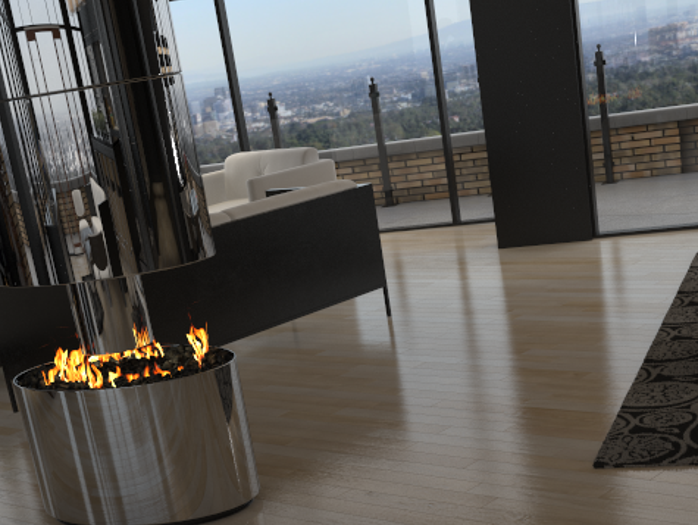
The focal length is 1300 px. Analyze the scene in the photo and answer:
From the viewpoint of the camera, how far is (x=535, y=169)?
351 inches

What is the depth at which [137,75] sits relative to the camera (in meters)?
4.22

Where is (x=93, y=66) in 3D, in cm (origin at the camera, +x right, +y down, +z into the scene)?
(-79, -59, 418)

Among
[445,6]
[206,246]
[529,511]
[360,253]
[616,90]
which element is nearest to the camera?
[529,511]

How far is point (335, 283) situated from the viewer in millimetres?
7108

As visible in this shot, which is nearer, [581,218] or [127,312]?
[127,312]

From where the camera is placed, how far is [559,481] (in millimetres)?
4326

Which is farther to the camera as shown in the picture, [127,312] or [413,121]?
[413,121]

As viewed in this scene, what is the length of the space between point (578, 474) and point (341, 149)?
6.64 metres

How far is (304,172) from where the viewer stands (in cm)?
912

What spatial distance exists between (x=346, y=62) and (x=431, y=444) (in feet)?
20.0

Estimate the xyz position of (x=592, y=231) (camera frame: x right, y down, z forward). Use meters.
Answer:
(1.65, -0.20, 8.91)

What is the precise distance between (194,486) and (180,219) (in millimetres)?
898

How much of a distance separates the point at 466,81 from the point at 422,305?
3152 mm

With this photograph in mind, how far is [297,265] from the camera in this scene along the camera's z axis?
690cm

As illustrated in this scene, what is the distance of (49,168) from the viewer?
425 centimetres

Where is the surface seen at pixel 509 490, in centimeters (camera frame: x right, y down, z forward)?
(54, 76, 431)

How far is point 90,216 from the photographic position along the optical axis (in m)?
4.25

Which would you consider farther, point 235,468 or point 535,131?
point 535,131

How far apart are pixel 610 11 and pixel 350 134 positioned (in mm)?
2693

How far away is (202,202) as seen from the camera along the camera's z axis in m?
4.41

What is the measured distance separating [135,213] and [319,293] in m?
2.83

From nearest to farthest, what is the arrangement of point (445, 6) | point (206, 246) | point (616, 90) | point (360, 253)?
point (206, 246)
point (360, 253)
point (616, 90)
point (445, 6)
